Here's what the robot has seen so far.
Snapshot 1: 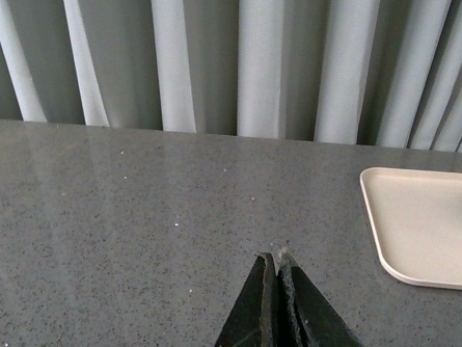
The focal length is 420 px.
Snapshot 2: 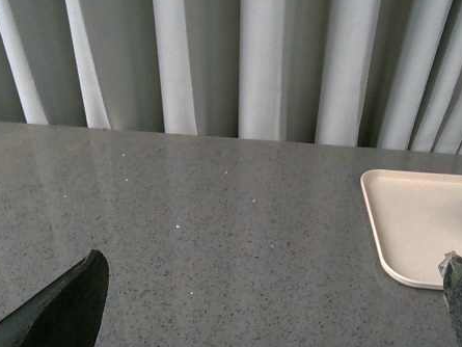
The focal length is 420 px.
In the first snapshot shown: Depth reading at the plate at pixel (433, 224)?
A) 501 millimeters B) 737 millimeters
A) 501 millimeters
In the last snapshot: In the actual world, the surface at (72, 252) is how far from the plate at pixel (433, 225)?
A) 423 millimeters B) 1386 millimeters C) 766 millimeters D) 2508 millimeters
A) 423 millimeters
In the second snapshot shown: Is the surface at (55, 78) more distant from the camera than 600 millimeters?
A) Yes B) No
A) Yes
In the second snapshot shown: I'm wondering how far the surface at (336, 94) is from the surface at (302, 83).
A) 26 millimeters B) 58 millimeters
B) 58 millimeters
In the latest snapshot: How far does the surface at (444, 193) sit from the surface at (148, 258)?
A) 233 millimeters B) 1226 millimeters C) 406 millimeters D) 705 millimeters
C) 406 millimeters
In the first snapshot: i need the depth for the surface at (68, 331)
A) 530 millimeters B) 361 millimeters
B) 361 millimeters
